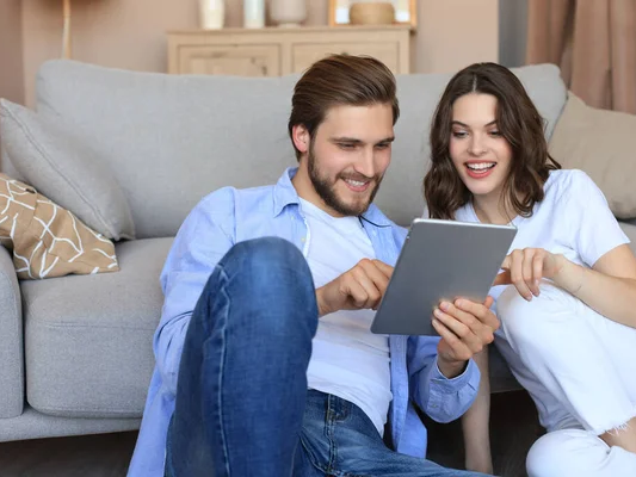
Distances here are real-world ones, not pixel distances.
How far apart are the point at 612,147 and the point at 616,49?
1107 mm

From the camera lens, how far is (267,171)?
229cm

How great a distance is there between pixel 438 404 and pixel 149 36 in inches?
153

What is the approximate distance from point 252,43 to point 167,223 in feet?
7.17

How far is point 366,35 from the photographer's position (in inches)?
164

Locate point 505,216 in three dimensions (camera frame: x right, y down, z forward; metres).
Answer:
(0.36, -0.04, 1.67)

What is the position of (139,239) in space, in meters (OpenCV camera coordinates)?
(-0.47, 0.00, 2.30)

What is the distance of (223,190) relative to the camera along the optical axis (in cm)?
155

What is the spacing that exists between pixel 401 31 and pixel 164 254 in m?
2.48

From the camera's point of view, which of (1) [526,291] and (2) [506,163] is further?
(2) [506,163]

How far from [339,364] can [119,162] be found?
3.56ft

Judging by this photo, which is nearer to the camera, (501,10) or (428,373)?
(428,373)

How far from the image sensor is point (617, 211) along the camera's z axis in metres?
2.24

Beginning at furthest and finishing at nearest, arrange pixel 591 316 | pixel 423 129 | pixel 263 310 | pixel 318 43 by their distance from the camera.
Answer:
1. pixel 318 43
2. pixel 423 129
3. pixel 591 316
4. pixel 263 310

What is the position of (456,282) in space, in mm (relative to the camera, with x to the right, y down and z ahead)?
(192, 60, 1206)

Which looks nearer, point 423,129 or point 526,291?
point 526,291

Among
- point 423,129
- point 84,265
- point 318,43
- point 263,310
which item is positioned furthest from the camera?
point 318,43

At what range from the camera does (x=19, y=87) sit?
474 cm

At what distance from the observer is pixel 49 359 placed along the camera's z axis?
1626mm

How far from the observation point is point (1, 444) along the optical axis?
2.05 m

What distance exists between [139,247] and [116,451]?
48 cm

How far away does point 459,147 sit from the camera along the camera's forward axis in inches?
65.1

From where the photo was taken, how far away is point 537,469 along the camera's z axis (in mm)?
1378
